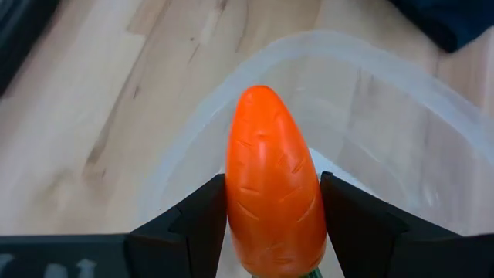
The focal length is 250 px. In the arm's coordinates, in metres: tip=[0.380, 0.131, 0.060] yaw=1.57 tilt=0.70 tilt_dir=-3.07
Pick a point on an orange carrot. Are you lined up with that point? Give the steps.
Orange carrot: pixel (274, 181)
Spot straight below the gripper: (272, 185)
Offset right in the picture ~ 0.000 m
Offset up in the picture ~ -0.004 m
Picture right, in the arm's axes = (cos(yaw), sin(yaw)) = (cos(1.57), sin(1.57)) = (0.001, 1.000)
Picture up, in the arm's axes = (-sin(yaw), cos(yaw)) = (-1.000, 0.001)
Move = offset right * picture right + offset up * picture up = 0.000 * (0.001, 1.000) + (-0.004) * (-1.000, 0.001) = (0.004, 0.000) m
Goal = tip + move = (0.380, 0.131) + (0.004, 0.000) = (0.384, 0.131) m
Distance to move = sqrt(0.004**2 + 0.000**2) = 0.004 m
Lined up (within 0.02 m)? 0.004 < 0.02, so yes
